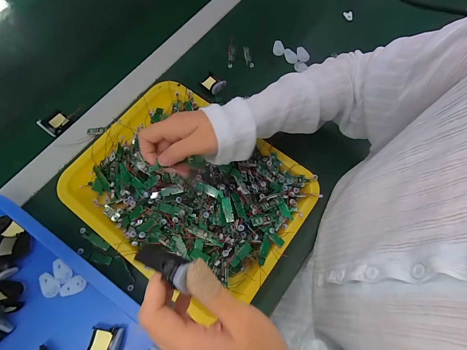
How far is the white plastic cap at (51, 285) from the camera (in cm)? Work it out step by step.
Opposite edges: (48, 272), (48, 298)
Real span ≈ 3.6 cm
Apparent span = 298 − 272 = 26 px
Focal length ≈ 240 px
Depth = focal length × real span ÷ apparent span = 240 × 3.6 ÷ 26 = 33.2 cm
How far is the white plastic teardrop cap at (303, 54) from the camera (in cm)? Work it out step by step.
Opposite edges: (302, 46), (302, 62)
Real span ≈ 3.0 cm
Apparent span = 62 − 46 = 16 px
Depth = focal length × real span ÷ apparent span = 240 × 3.0 ÷ 16 = 45.0 cm
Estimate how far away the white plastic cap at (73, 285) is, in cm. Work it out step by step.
Opposite edges: (61, 296), (84, 278)
Real span ≈ 4.1 cm
Apparent span = √((84 − 61)² + (296 − 278)²) = 29 px
Depth = focal length × real span ÷ apparent span = 240 × 4.1 ÷ 29 = 33.9 cm
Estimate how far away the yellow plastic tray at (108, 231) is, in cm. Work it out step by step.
Opposite edges: (109, 126), (274, 267)
Real span ≈ 33.0 cm
Apparent span = √((274 − 109)² + (267 − 126)²) = 217 px
Depth = focal length × real span ÷ apparent span = 240 × 33.0 ÷ 217 = 36.5 cm
